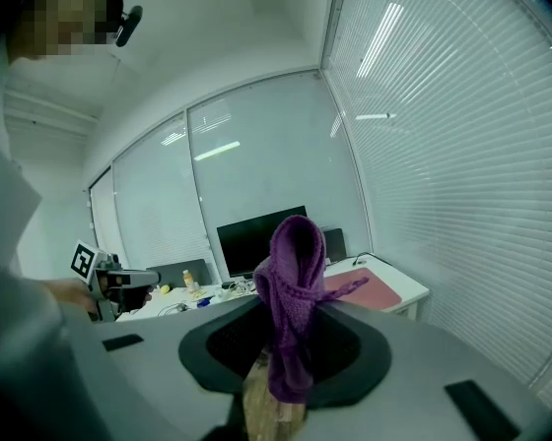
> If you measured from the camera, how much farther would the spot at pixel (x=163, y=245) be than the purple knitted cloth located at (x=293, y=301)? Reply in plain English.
1.174 metres, approximately.
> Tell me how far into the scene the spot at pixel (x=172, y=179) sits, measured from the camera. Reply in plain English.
Roughly 1.198 metres.
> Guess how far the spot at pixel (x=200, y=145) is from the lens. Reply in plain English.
Roughly 1.149 metres from the viewpoint.
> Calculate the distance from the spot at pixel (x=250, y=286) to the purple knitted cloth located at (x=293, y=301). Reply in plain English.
Roughly 1.004 metres in a straight line.
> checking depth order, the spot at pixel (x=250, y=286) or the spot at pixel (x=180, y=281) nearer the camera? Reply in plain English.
It looks like the spot at pixel (x=250, y=286) is nearer.
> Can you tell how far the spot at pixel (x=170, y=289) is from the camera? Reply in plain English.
Roughly 1.222 metres.
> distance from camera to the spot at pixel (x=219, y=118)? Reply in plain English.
Depth: 1.110 metres.
